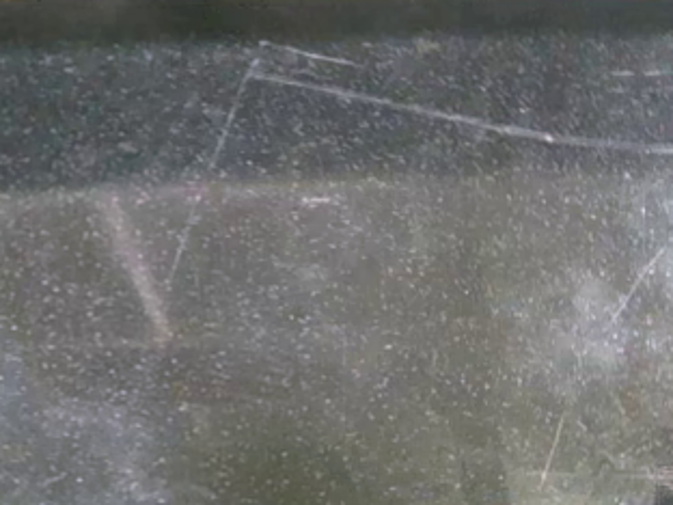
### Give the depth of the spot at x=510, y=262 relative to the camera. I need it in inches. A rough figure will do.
Approx. 13 inches.

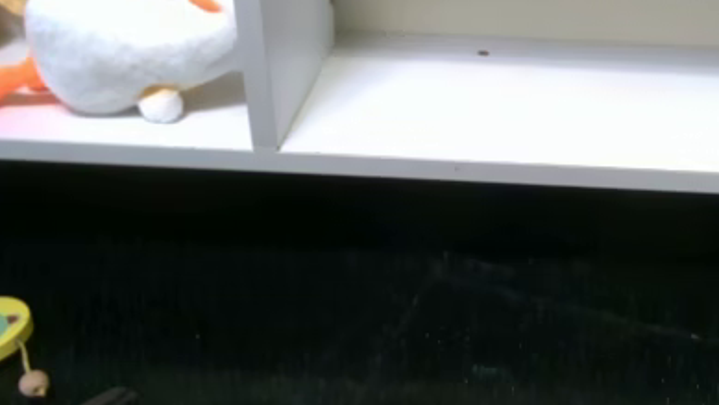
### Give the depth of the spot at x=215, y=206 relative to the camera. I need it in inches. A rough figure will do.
Approx. 18 inches.

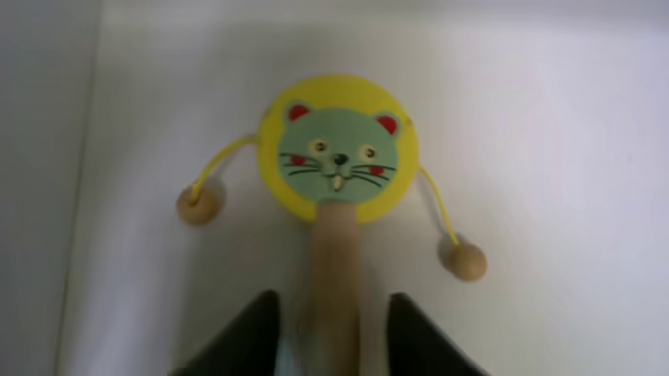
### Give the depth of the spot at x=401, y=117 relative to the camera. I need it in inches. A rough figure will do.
Approx. 4 inches.

